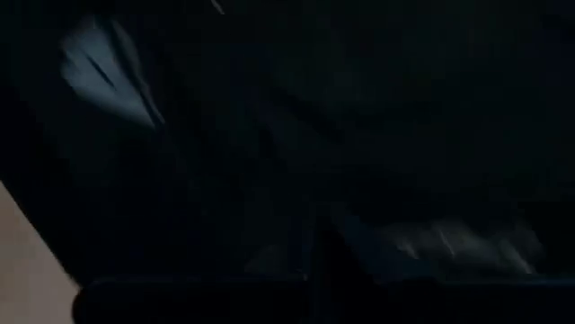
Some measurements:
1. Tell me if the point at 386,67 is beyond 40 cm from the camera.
nope
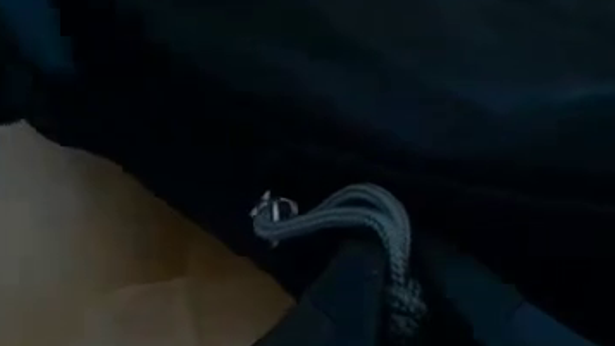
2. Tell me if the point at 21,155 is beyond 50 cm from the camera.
nope
